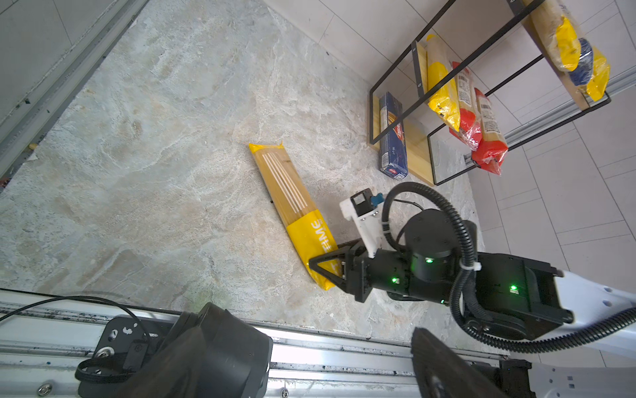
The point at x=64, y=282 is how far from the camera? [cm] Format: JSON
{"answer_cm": 24.1}
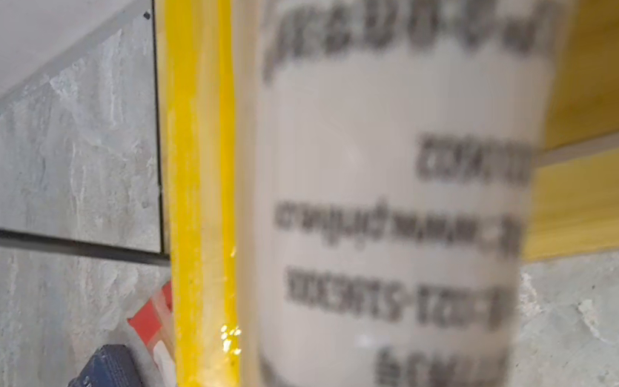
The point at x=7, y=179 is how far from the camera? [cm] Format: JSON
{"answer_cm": 77.0}
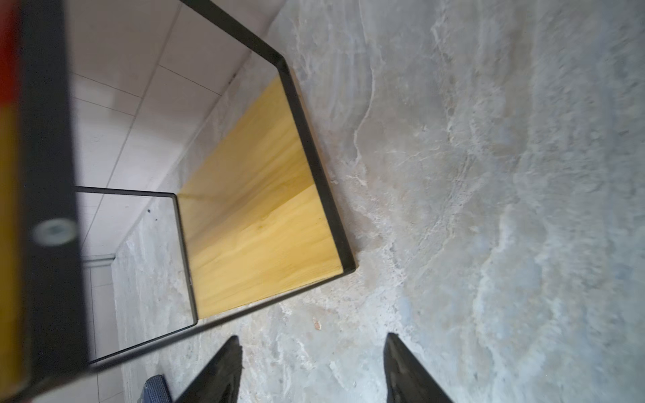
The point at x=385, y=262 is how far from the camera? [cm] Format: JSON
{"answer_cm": 18.0}
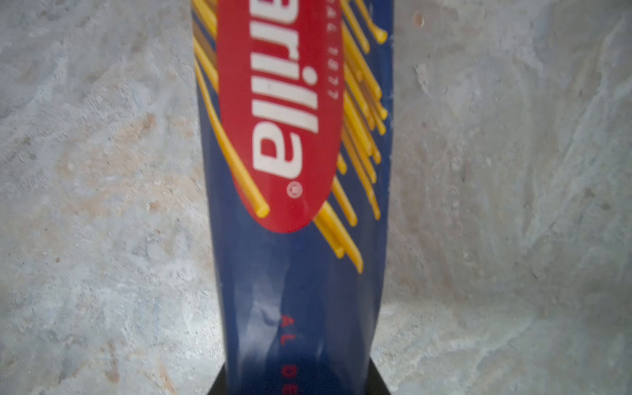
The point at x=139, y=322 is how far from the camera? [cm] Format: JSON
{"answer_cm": 17.4}
